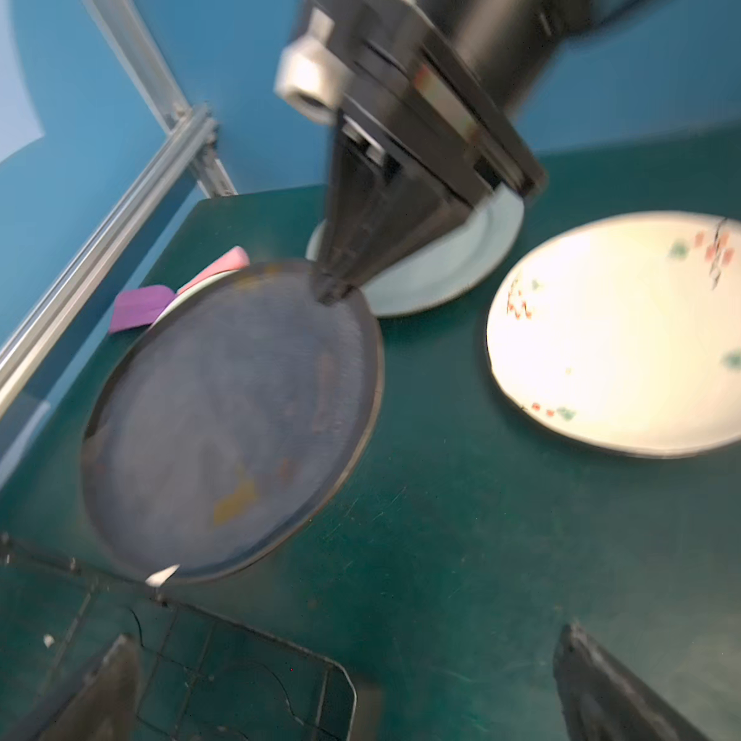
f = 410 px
The cream plate at (659, 335) lies to the gripper's right.
The along-axis distance from the fingertips to the cream plate at (659, 335) works out to 22.6 centimeters.
